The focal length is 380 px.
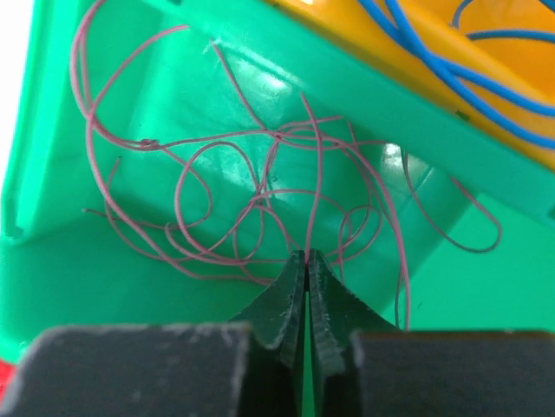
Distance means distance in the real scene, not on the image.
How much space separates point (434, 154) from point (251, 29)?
0.05 metres

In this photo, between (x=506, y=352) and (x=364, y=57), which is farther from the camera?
(x=364, y=57)

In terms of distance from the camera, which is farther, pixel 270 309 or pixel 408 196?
pixel 408 196

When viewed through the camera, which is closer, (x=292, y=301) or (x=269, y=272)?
(x=292, y=301)

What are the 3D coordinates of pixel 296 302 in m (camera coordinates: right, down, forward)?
(0.005, 0.023, 0.091)

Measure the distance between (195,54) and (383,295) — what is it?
0.14 meters

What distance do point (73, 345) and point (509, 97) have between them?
0.09m

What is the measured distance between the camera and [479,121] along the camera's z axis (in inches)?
3.40

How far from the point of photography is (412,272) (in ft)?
0.57

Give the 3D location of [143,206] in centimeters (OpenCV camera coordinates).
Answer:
(-6.3, -0.1, 18.4)

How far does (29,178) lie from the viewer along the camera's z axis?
0.456ft

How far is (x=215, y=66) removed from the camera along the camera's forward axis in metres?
0.15

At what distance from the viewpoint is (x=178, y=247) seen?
0.18 meters

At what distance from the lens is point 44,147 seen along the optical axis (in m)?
0.13

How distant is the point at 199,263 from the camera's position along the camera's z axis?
186 millimetres

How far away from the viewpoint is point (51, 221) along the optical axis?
6.15 inches

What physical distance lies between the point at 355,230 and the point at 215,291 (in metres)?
0.07

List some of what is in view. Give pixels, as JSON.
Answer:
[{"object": "green bin", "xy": [506, 287]}]
